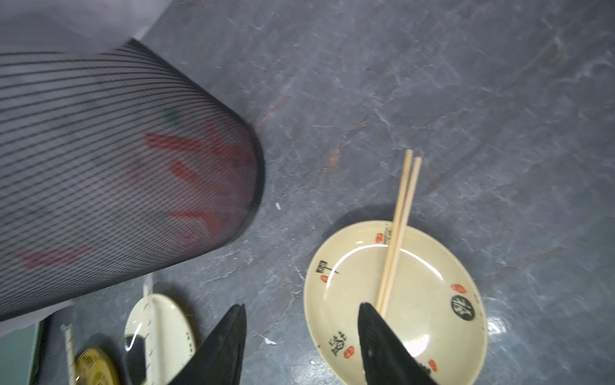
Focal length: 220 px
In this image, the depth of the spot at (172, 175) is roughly 6.2 inches.
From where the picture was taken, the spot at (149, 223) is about 5.9 inches away.
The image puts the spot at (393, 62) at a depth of 8.7 inches.
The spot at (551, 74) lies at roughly 6.8 inches from the camera.
